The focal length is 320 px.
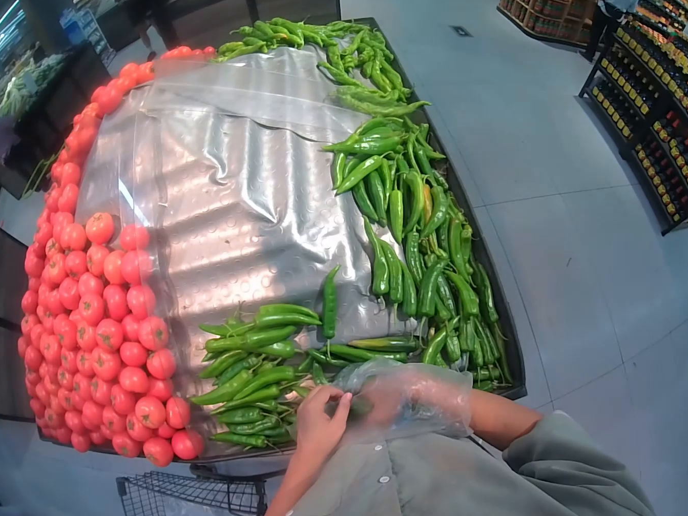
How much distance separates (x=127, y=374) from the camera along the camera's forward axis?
1.639 ft

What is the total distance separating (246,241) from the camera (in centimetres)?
58.9

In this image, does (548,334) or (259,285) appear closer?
(259,285)

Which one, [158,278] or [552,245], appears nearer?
[158,278]

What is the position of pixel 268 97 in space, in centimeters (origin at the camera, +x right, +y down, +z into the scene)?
(-20.2, -40.9, 71.9)

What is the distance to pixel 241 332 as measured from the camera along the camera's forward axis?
54.2 centimetres

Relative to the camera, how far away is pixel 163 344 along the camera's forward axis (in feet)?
1.809

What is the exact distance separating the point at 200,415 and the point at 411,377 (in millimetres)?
501

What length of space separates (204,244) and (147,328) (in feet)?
0.691

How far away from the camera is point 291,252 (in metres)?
0.594

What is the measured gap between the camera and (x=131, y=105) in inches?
21.60

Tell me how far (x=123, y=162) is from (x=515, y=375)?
3.259ft

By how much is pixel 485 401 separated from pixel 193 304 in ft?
1.848

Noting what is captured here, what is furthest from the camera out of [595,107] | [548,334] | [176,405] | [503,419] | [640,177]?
[595,107]

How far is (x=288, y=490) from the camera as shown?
38.9cm

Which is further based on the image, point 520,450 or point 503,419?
point 503,419

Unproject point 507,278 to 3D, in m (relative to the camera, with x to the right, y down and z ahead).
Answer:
(0.934, 0.110, 1.647)

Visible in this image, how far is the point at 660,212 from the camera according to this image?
5.031 ft

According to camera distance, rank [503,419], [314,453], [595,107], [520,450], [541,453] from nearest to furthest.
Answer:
[541,453], [520,450], [503,419], [314,453], [595,107]

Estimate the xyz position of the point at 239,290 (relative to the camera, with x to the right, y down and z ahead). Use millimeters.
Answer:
(-205, 61, 595)

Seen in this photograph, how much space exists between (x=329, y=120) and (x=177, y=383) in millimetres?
737

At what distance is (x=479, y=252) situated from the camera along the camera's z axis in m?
0.694

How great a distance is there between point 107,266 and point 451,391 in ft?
2.224
